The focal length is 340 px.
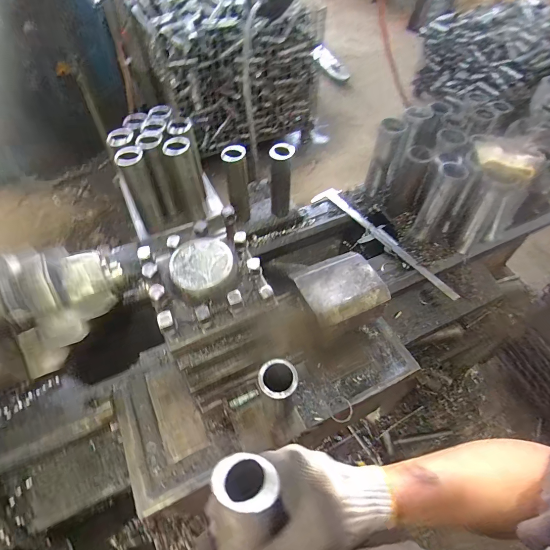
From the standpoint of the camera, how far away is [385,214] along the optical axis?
80.8cm

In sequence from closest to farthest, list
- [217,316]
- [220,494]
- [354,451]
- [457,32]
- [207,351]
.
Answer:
[220,494]
[217,316]
[207,351]
[354,451]
[457,32]

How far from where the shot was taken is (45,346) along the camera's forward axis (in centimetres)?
50.2

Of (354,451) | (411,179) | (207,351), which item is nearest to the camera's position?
(207,351)

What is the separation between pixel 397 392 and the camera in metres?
1.105

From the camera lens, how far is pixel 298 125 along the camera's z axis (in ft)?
7.281

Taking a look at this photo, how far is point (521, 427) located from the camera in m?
1.416

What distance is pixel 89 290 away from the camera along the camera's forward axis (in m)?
0.494

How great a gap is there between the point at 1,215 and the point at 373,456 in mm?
2190

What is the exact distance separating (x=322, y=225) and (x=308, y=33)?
1.557m

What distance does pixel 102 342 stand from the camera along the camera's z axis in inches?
32.80

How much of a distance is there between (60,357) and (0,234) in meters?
1.697

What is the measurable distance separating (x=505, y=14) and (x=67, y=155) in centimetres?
252.1

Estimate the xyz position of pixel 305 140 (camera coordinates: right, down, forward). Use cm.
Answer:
(20.8, -91.2, 233.4)

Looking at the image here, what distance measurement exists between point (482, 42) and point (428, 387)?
6.398 feet

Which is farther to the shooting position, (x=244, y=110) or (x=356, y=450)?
(x=244, y=110)

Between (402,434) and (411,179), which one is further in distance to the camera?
(402,434)

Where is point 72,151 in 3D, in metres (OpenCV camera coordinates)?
(-1.166, -0.709, 1.978)

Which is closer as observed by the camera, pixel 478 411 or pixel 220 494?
pixel 220 494

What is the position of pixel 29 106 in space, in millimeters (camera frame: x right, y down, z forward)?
(-1319, -904, 1842)

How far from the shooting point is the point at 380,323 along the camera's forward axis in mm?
631

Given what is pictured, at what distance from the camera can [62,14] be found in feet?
5.047

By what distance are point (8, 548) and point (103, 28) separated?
207.5cm
